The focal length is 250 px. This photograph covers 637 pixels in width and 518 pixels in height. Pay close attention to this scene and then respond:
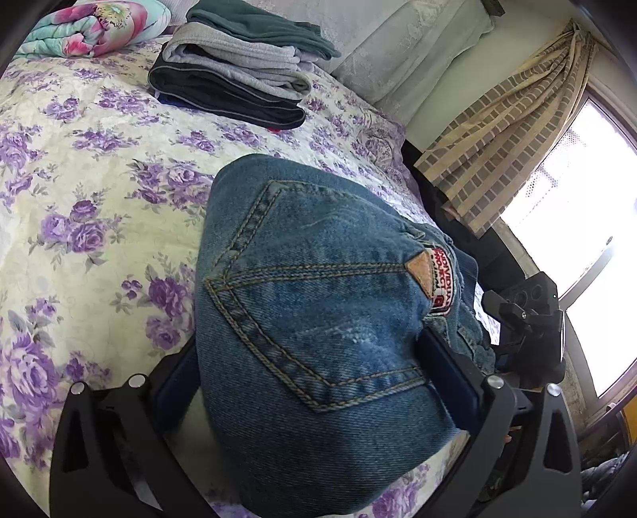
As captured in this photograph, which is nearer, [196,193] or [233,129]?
[196,193]

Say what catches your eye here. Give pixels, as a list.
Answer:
- cream bedspread (99, 222)
- striped curtain (513, 132)

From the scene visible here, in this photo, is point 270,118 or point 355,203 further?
point 270,118

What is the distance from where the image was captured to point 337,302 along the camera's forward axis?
90 millimetres

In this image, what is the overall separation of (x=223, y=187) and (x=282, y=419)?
0.379ft

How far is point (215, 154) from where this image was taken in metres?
0.211

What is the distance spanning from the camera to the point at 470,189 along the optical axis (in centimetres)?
77.6

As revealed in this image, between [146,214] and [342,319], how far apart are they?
12.4 centimetres

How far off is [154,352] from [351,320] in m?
0.080

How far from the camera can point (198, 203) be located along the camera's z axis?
151mm

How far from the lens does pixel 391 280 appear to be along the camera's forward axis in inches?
3.95

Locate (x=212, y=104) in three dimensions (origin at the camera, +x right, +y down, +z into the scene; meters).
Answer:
(-0.139, -0.211, 0.258)

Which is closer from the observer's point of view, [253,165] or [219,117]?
[253,165]

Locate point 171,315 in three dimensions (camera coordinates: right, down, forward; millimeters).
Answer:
(-64, 24, 94)

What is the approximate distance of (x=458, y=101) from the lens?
798mm

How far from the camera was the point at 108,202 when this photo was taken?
10.2 cm

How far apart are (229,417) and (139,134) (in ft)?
0.749

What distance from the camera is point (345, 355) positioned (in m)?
0.074
